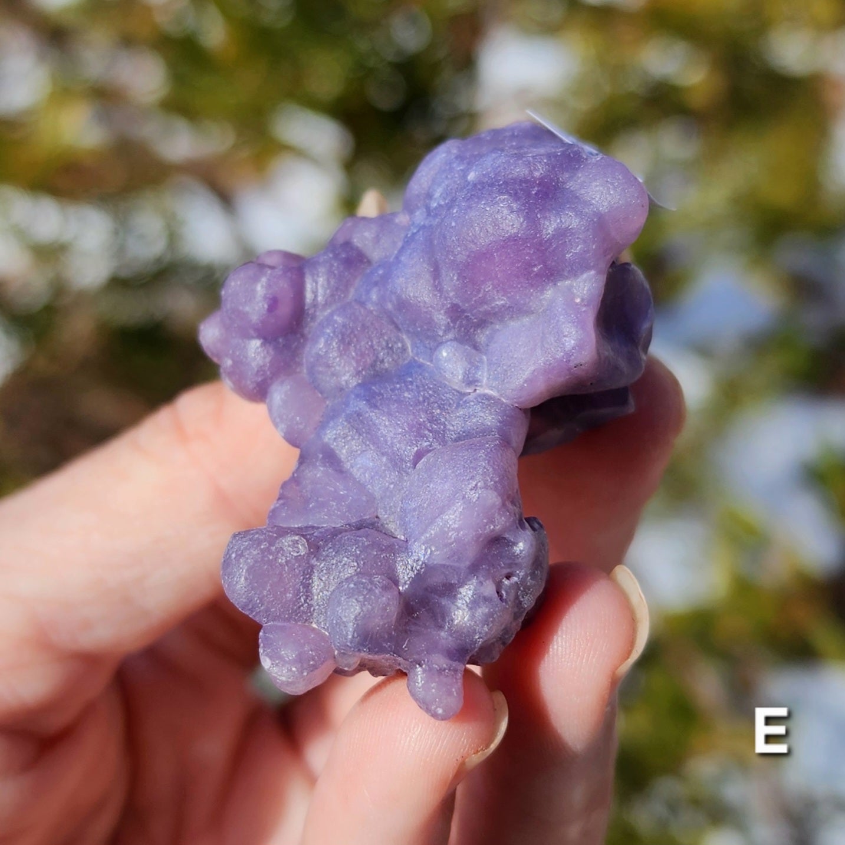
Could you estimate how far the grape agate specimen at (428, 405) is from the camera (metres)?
About 0.135m.
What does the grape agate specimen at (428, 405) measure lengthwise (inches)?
I'd guess 2.4in.
